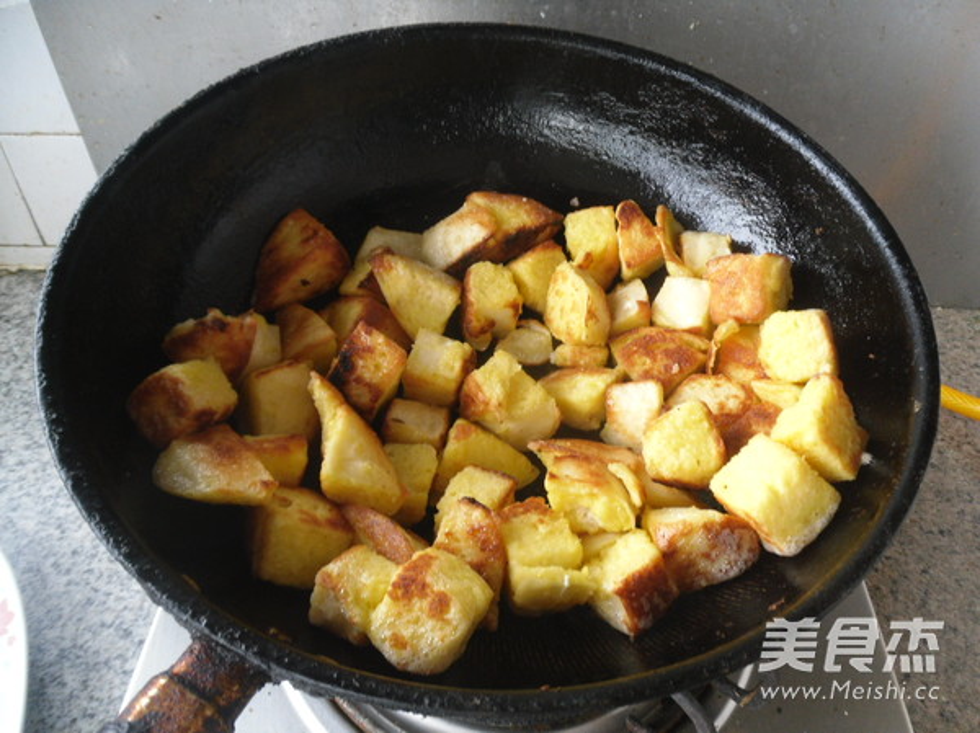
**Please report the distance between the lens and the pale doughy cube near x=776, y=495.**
Around 15.6in.

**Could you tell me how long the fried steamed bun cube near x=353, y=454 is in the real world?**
Best guess, 1.9in.

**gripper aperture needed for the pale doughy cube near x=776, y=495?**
Around 1.4in across.

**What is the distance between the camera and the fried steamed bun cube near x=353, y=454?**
That's 16.0in.

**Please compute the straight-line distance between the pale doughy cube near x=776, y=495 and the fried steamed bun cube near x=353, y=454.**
approx 5.0in

